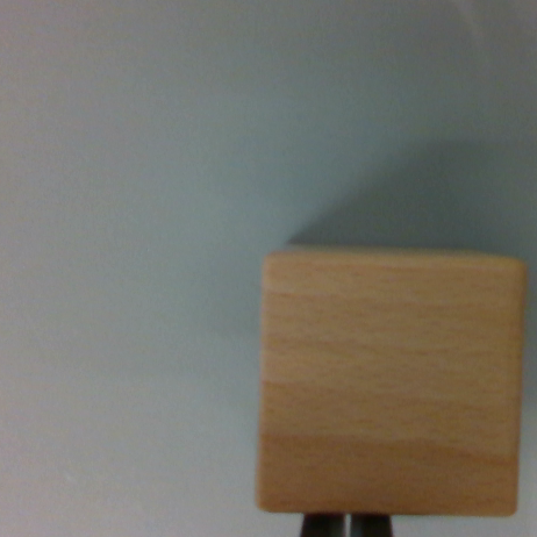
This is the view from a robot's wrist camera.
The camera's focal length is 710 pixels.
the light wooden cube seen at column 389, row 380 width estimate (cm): 4.3
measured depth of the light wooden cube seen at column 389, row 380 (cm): 11.6
